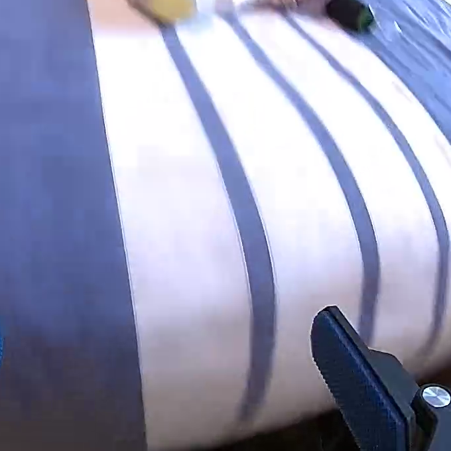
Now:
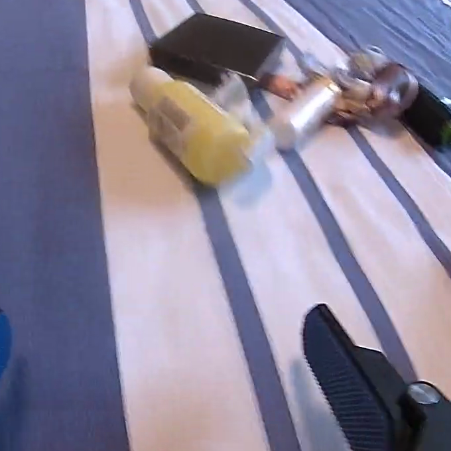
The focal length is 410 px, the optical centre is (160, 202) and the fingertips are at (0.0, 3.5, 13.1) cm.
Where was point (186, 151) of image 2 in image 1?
out of view
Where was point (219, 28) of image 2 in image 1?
out of view
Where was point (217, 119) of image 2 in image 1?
out of view
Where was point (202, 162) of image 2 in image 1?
[162, 3]
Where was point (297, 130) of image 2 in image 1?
[236, 3]
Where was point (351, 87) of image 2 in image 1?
out of view
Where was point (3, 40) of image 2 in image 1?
out of view
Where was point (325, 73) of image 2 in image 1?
out of view
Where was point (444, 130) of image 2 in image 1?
[358, 19]
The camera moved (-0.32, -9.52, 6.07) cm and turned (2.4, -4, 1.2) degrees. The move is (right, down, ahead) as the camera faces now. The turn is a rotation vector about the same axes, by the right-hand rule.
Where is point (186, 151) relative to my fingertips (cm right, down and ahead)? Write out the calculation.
Same point in image 1: out of view, so can't triangulate
Depth by eye ≈ 17.9 cm
Right of the camera = (x - centre x) * depth / focal length = (186 - 160) * 17.9 / 410 = 1.1 cm
Down from the camera = (y - centre y) * depth / focal length = (151 - 202) * 17.9 / 410 = -2.2 cm
From the fingertips = (right, down, depth) - fingertips = (1.1, -2.2, 17.9) - (0.0, 3.5, 13.1) = (1.1, -5.7, 4.8) cm
Would closing now pinch that exact spot? no
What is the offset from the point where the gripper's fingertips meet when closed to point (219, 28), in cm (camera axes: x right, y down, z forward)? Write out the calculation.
Same point in image 1: out of view, so can't triangulate
Depth by eye ≈ 26.0 cm
Right of the camera ≈ 4.0 cm
Down from the camera ≈ -11.8 cm
From the fingertips = (right, down, depth) - fingertips = (4.0, -11.8, 26.0) - (0.0, 3.5, 13.1) = (4.0, -15.3, 12.9) cm
Would closing now pinch that exact spot? no
